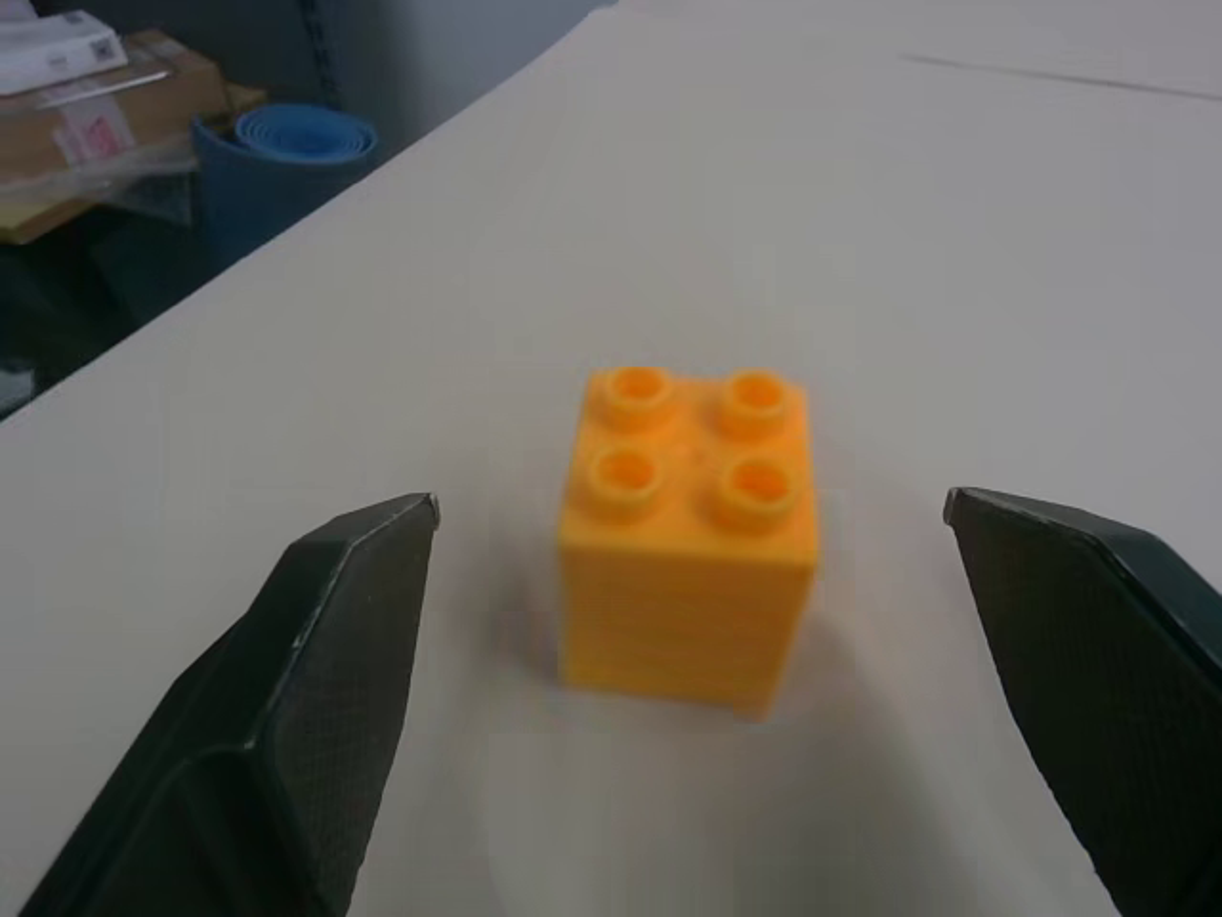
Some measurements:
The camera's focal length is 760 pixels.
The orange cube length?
At its longest, the orange cube measures roughly 1.8in.
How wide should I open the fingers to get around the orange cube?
The breadth of the orange cube is about 1.2in.
